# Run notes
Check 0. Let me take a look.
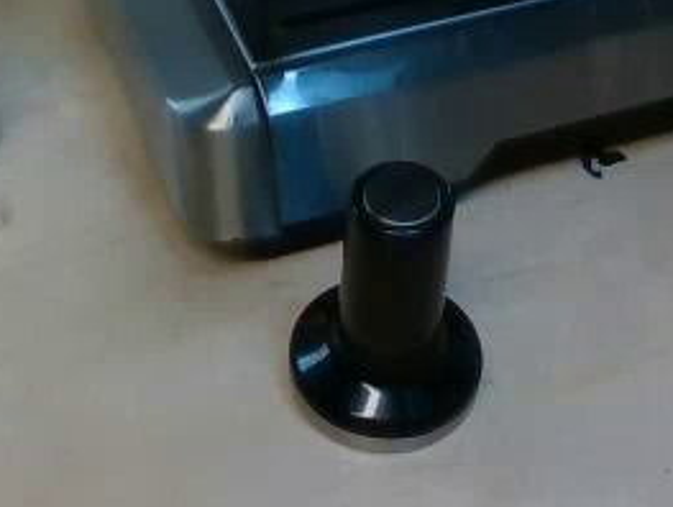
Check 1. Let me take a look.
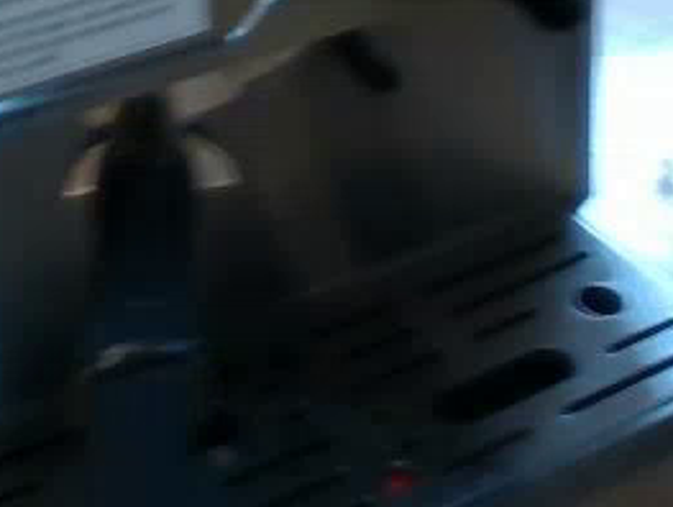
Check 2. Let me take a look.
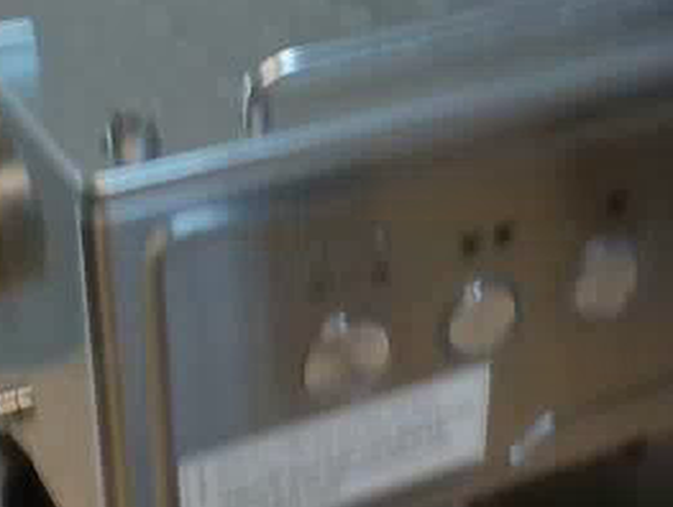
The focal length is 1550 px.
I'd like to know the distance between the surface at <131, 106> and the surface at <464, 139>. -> Estimated: 60 mm.
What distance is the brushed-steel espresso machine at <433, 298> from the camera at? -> Close to 297 mm.
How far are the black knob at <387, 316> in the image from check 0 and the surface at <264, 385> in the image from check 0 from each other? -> About 48 mm.
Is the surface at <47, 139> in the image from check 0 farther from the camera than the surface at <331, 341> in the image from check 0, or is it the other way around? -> Probably the surface at <47, 139> in the image from check 0.
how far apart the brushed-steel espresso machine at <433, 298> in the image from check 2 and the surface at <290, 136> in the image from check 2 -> ~50 mm
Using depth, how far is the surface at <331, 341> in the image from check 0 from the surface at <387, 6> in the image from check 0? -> Best guess: 93 mm.
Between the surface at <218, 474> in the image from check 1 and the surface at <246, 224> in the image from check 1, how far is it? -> 86 mm or so.
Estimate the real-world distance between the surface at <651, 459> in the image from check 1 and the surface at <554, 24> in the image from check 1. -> Close to 140 mm.
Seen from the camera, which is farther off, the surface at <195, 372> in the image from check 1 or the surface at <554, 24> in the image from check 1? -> I think the surface at <554, 24> in the image from check 1.
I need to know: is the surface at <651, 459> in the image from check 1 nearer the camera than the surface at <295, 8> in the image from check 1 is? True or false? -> False.
